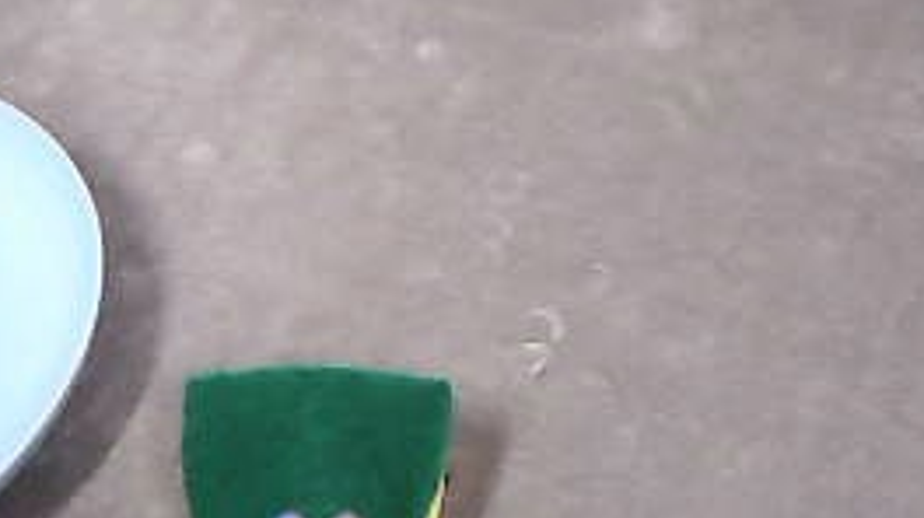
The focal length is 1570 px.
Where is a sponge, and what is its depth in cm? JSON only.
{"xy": [320, 446], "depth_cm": 37.6}
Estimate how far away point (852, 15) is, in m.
0.504
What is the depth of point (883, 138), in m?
0.468
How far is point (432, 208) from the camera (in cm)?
46.9
